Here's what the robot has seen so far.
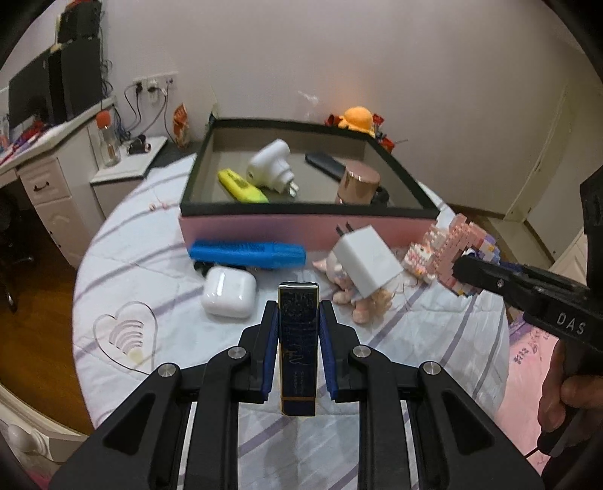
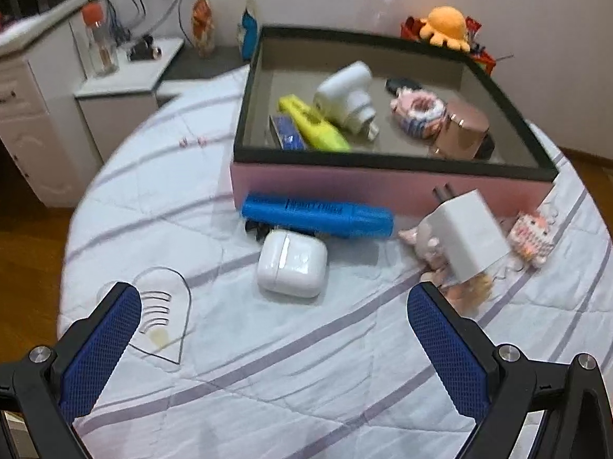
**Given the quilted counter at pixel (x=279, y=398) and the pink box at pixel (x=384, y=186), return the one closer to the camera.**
quilted counter

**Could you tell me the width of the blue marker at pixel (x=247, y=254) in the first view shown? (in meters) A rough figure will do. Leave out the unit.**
0.02

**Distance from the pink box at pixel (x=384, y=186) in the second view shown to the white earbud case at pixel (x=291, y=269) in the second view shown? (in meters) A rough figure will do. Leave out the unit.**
0.09

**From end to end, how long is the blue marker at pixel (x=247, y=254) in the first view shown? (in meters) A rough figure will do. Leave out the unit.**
0.10

